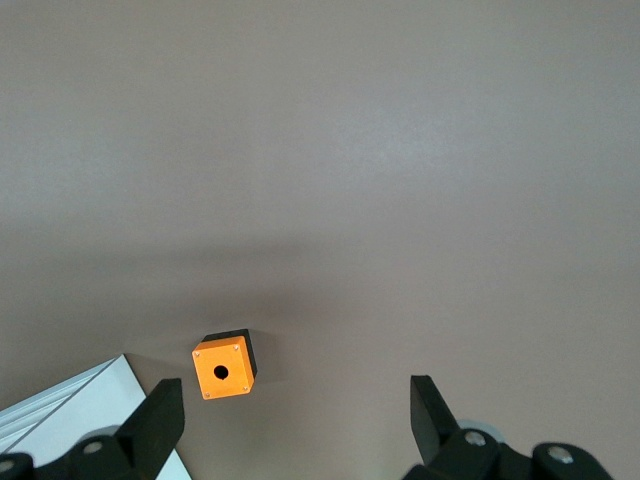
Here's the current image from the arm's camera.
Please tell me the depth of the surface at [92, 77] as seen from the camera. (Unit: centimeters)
The range from the camera to the surface at [92, 77] is 57.0 cm.
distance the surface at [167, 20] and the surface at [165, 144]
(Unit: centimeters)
The surface at [167, 20] and the surface at [165, 144] sit about 17.6 cm from each other.
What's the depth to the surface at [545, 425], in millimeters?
From the viewpoint of this photo, the surface at [545, 425] is 629 mm away.
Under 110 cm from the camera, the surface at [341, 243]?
yes
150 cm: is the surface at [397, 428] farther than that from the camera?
no
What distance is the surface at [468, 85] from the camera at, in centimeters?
From where the picture was taken, the surface at [468, 85] is about 55.7 cm away.
